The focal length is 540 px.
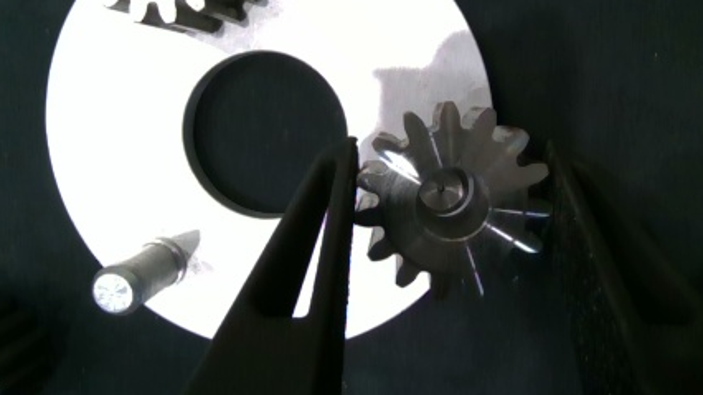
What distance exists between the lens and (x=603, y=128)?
0.156 metres

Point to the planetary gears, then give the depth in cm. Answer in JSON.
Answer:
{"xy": [452, 192], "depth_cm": 11.5}

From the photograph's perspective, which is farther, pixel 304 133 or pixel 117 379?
pixel 117 379

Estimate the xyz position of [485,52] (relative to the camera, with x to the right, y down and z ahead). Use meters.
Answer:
(0.040, -0.043, 0.155)

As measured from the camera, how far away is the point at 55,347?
0.196 m

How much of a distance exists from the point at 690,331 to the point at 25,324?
196mm

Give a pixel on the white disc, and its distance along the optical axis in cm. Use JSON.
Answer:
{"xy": [124, 109], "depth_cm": 16.5}

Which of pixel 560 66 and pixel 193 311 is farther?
pixel 193 311

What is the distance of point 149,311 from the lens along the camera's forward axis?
0.617 ft

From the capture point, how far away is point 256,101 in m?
0.167

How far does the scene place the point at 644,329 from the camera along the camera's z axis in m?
0.074

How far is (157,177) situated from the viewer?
169 millimetres

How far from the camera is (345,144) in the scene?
12.2 centimetres

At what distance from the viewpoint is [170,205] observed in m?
0.171

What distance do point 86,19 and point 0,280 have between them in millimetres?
95

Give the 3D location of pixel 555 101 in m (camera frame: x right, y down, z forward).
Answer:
(0.062, -0.029, 0.156)

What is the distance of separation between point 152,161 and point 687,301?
0.146 meters

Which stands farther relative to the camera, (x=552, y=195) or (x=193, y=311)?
(x=193, y=311)

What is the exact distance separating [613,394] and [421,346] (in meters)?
0.103
